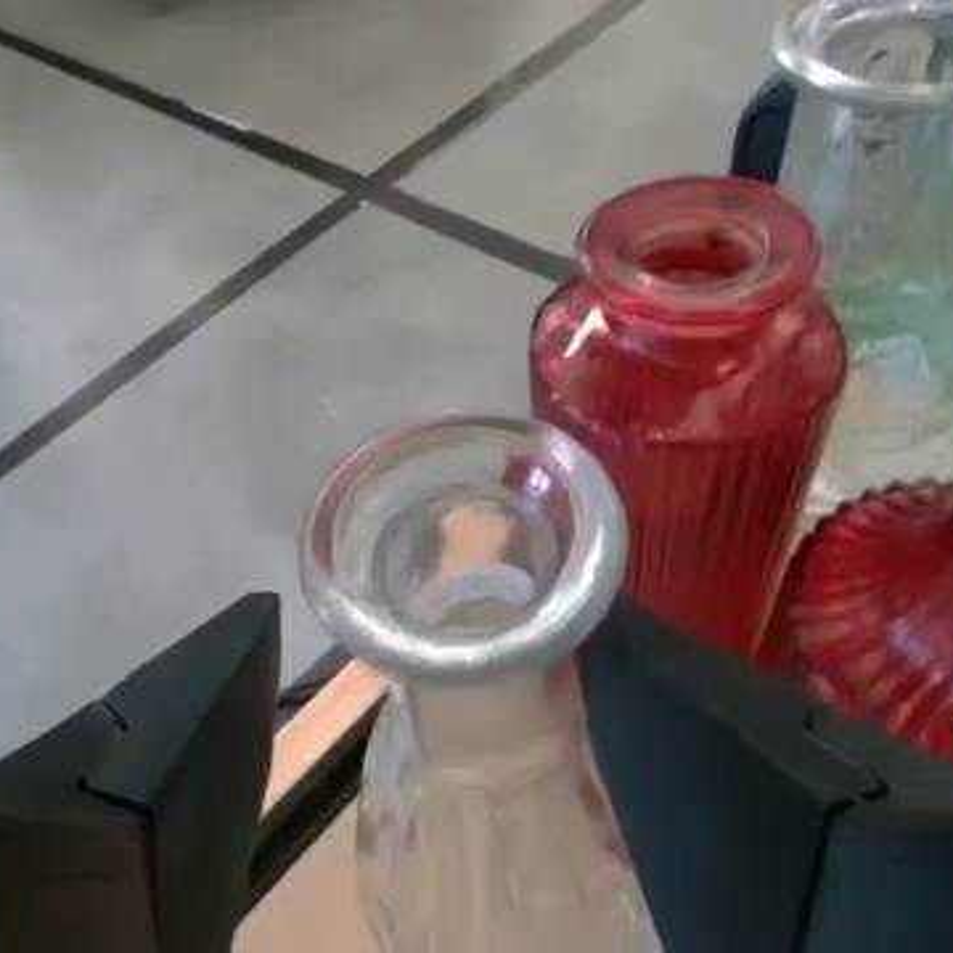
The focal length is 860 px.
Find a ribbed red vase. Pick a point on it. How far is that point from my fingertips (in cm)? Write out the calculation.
Where the fingertips would meet: pixel (442, 634), depth ≈ 11.0 cm
Ribbed red vase: pixel (689, 345), depth ≈ 12.6 cm
Forward = object depth - fingertip depth = 12.6 - 11.0 = 1.6 cm
Right of the fingertips ≈ 3.8 cm
Down from the fingertips ≈ -4.0 cm
Total distance = √(forward² + right² + down²) = √(1.6² + 3.8² + (-4.0)²) = 5.7 cm
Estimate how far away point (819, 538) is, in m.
0.142
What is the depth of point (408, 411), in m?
1.571
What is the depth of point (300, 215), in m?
2.031
